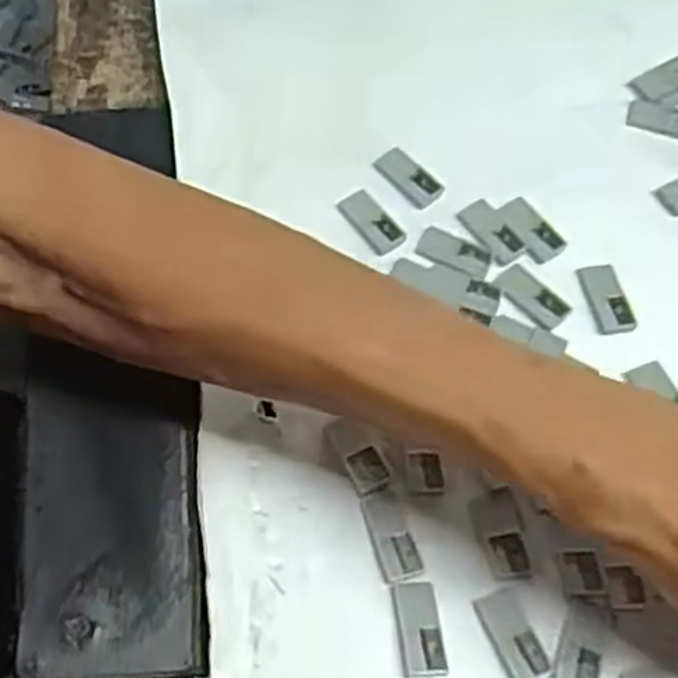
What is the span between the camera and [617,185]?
386 millimetres

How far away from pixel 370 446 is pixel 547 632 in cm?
7.9

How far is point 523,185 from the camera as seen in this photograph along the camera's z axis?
378 mm

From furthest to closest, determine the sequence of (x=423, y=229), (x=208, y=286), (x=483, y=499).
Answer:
1. (x=423, y=229)
2. (x=483, y=499)
3. (x=208, y=286)

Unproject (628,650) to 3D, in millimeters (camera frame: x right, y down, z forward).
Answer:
(89, 97, 313)

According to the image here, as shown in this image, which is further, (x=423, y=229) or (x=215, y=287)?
(x=423, y=229)

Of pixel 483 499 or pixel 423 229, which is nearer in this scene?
pixel 483 499

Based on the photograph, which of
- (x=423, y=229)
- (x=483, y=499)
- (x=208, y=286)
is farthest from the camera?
(x=423, y=229)

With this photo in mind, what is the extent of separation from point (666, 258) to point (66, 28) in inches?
10.80

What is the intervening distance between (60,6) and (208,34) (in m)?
0.071

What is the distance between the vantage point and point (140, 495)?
0.988 ft

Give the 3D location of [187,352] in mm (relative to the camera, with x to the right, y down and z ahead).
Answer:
(-44, 4, 257)

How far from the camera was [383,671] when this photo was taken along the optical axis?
0.300 metres

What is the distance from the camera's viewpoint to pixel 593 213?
14.95 inches

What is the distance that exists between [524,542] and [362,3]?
0.813 feet

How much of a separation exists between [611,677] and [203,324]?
6.80 inches

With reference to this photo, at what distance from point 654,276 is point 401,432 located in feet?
0.524

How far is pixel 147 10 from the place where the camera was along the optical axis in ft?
1.322

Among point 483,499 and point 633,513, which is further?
point 483,499

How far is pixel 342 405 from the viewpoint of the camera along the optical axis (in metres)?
0.263

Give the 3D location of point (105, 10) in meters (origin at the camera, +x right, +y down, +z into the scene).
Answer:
(-0.109, -0.153, 0.402)

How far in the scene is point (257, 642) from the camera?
0.300 m

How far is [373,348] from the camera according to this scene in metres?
0.253
